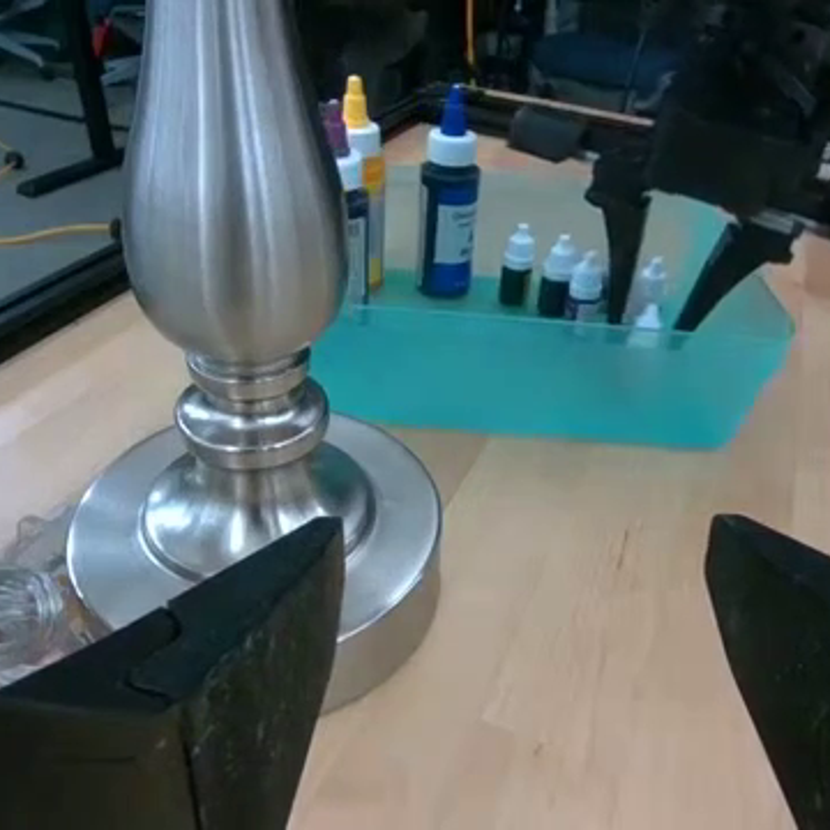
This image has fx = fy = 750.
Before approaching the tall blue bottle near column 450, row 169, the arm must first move 2.0 cm left and 4.6 cm up.
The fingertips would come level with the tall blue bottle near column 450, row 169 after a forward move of 34.6 cm.
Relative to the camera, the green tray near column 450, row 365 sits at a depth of 33.4 cm.
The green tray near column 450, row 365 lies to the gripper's left.
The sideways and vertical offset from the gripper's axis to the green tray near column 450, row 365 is 1.8 cm left and 3.4 cm down.
